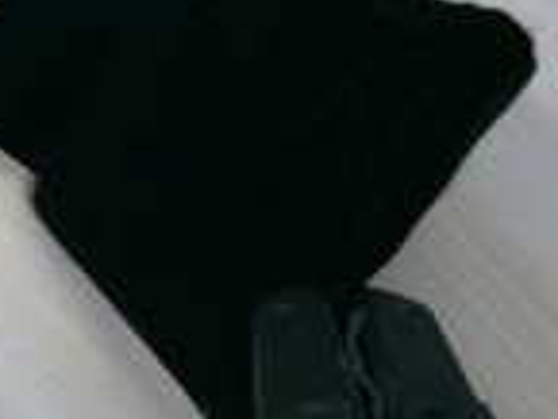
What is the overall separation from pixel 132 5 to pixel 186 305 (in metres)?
0.068

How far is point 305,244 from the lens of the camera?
0.174 meters

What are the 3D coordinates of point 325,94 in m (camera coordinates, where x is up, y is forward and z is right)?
(0.023, 0.177, 0.009)

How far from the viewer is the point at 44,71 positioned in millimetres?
188

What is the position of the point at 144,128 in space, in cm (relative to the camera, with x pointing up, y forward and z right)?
(1.7, 18.6, -3.0)

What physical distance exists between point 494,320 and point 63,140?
10.6 cm

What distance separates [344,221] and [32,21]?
8.3 cm

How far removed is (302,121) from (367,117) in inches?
0.56

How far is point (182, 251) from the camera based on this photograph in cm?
18.0

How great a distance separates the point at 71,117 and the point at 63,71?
10mm

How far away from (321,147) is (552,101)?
0.058 metres

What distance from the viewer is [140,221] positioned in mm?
182

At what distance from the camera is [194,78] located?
18.6 cm

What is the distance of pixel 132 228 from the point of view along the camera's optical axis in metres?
0.182

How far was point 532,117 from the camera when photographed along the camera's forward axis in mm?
195

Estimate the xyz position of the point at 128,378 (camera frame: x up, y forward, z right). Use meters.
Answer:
(-0.039, 0.188, -0.034)

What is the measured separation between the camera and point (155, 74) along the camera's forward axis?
0.617ft

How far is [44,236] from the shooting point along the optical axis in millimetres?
190
